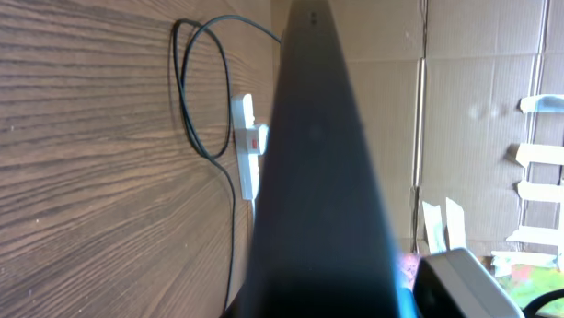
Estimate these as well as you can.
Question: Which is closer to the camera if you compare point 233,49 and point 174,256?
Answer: point 174,256

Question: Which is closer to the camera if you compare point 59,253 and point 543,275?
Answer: point 59,253

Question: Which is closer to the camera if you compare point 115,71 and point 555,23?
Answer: point 115,71

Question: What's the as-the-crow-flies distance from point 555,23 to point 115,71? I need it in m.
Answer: 1.073 m

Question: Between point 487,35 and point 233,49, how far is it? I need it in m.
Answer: 0.737 m

